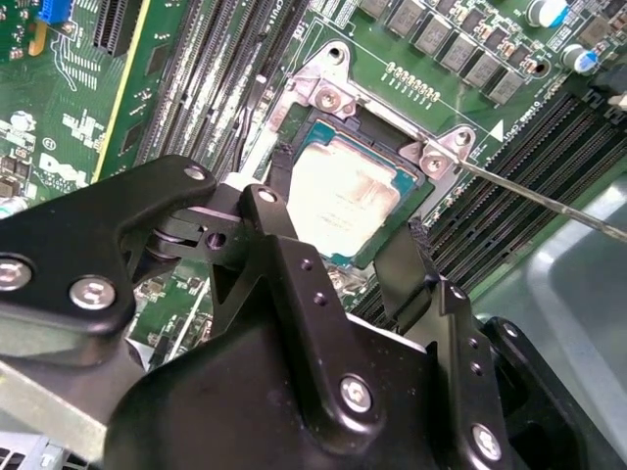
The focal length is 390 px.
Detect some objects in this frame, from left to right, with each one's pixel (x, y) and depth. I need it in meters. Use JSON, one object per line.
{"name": "green circuit board", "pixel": [74, 114], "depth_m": 0.149}
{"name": "green motherboard", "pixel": [91, 91], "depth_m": 0.143}
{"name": "silver capacitor", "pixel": [576, 58], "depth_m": 0.121}

